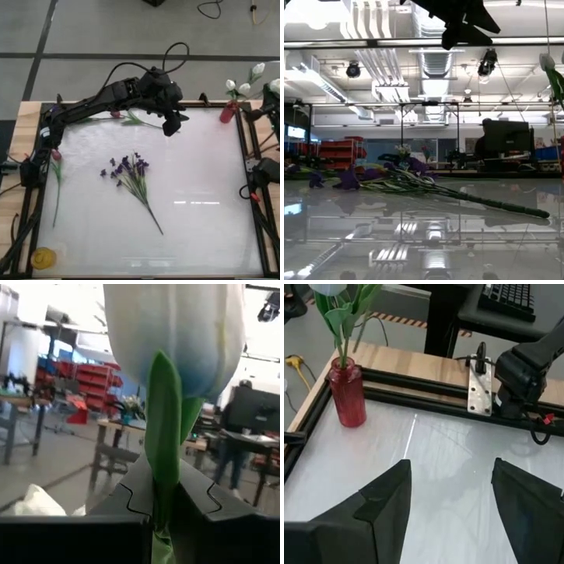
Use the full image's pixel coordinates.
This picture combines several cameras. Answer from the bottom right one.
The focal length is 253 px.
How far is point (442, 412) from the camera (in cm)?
51.9
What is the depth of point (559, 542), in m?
0.061
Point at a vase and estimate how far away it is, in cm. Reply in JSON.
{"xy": [348, 398], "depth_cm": 41.7}
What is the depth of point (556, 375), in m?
2.001
